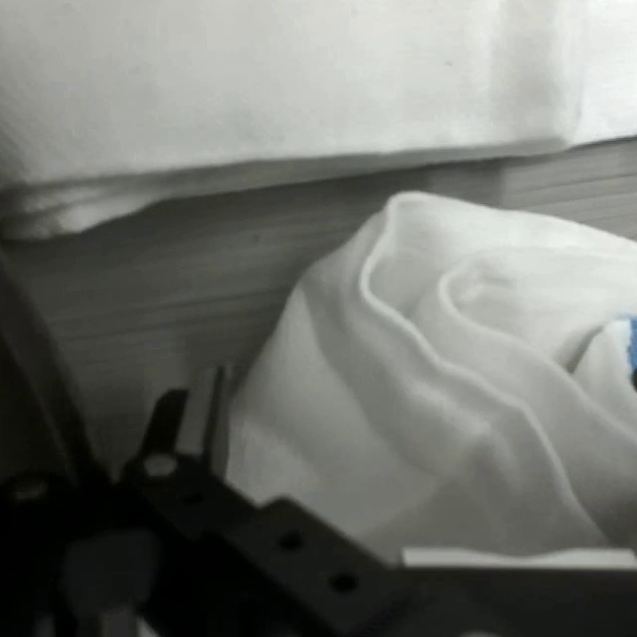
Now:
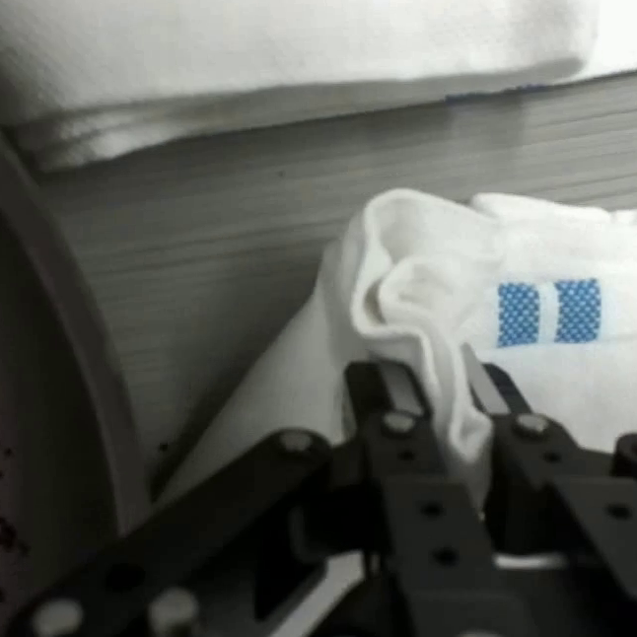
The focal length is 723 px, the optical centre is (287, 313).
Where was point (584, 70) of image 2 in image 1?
[565, 146]
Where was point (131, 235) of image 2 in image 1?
[99, 300]
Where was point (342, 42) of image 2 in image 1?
[321, 115]
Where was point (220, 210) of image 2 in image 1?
[192, 275]
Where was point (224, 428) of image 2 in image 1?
hidden
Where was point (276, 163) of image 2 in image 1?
[251, 228]
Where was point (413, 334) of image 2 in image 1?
moved
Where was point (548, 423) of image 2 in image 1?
moved
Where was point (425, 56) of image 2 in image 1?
[405, 129]
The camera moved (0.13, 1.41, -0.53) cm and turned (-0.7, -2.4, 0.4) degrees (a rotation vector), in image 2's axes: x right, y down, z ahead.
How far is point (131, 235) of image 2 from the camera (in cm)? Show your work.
Same point in image 1: (99, 300)
Lens distortion: small
With the camera's turn undone = (99, 300) rotated by (0.7, 2.4, -0.4) degrees = (131, 293)
Parallax in y = 293 - 235 = 58 px
Pixels from centre = 293 - 313 = -20 px
Depth = (focal length * move down - pixels from centre * move ahead) / parallax = (723 * 1.41 - (-20) * (-0.53)) / 58 = (1019.43 - 10.6) / 58 = 1008.83 / 58 = 17.4 cm
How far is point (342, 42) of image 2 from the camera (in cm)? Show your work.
Same point in image 1: (321, 115)
Lens distortion: small
With the camera's turn undone = (321, 115) rotated by (0.7, 2.4, -0.4) degrees = (350, 105)
Parallax in y = 105 - 42 = 63 px
Pixels from centre = 105 - 313 = -208 px
Depth = (focal length * move down - pixels from centre * move ahead) / parallax = (723 * 1.41 - (-208) * (-0.53)) / 63 = (1019.43 - 110.24) / 63 = 909.19 / 63 = 14.4 cm
